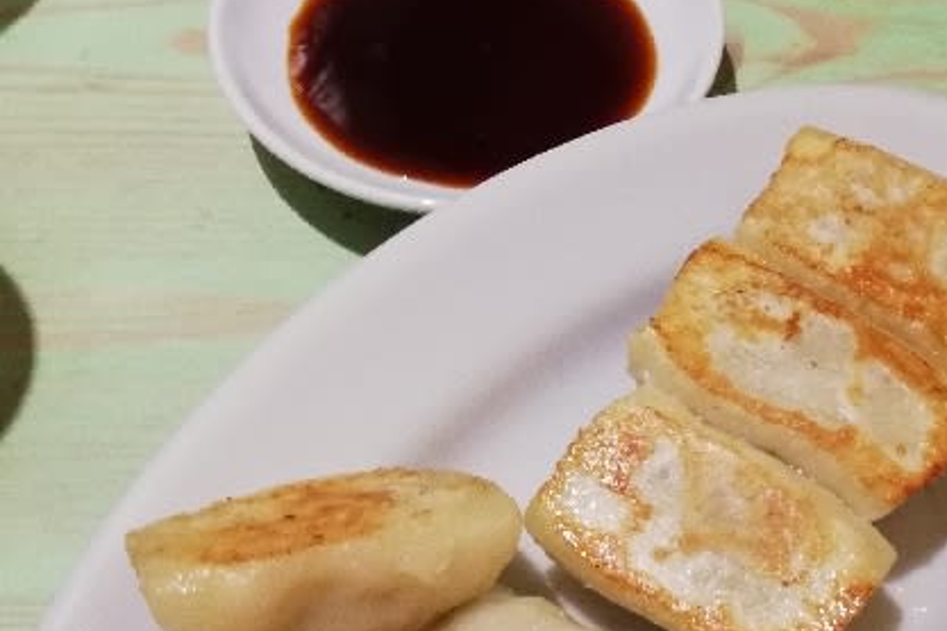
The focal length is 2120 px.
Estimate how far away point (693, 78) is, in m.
0.462
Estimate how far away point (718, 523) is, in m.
0.374
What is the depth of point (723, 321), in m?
0.392
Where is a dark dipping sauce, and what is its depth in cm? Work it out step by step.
Position in the image: (466, 55)
Opposite edges: (289, 69), (652, 41)
Apparent span = sqrt((652 - 289)^2 + (69 - 41)^2) = 364 px
Actual span ≈ 8.2 cm
Depth = focal length * actual span / apparent span = 2120 * 8.2 / 364 = 47.8 cm
